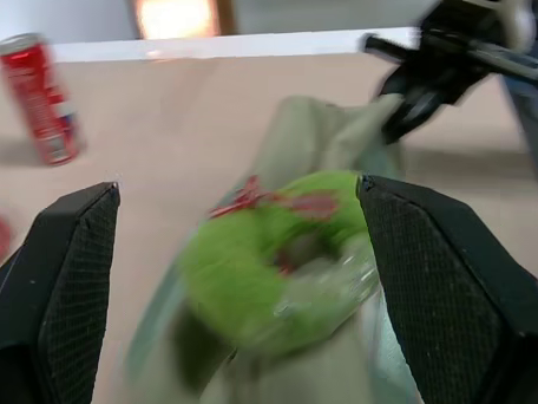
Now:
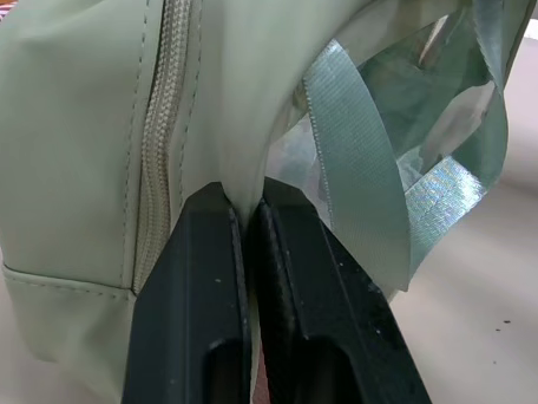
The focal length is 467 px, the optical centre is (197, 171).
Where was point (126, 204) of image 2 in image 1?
out of view
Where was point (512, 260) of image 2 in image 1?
hidden
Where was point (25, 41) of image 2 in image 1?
out of view
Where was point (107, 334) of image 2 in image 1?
out of view
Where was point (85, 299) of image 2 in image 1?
out of view
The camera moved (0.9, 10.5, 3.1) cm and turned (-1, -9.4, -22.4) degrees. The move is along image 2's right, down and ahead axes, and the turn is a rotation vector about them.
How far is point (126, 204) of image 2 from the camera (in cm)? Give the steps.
Match in image 1: out of view, so can't triangulate
Depth by eye ~ 11.4 cm
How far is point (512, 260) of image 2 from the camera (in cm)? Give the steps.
Match in image 1: hidden, so can't triangulate
Depth by eye ~ 24.2 cm
